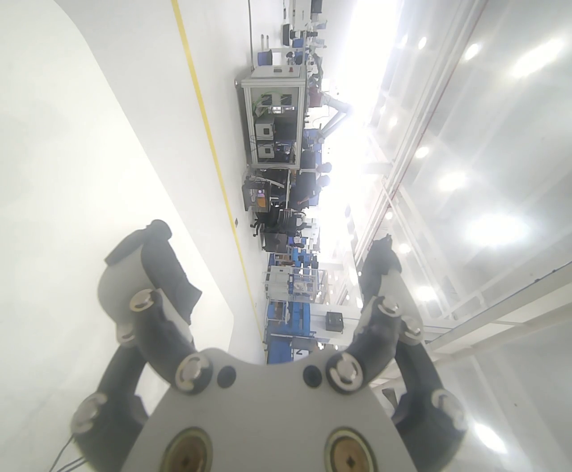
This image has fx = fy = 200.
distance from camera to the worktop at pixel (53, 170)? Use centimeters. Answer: 24.7 cm.
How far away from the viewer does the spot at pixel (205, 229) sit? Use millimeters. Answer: 2016 mm.
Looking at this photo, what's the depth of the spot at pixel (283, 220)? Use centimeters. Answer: 435.9 cm.
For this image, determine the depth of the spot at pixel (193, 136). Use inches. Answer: 65.5 in.
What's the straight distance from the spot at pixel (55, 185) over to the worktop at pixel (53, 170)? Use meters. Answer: 0.018 m.
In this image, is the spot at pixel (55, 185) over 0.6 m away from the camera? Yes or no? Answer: No.
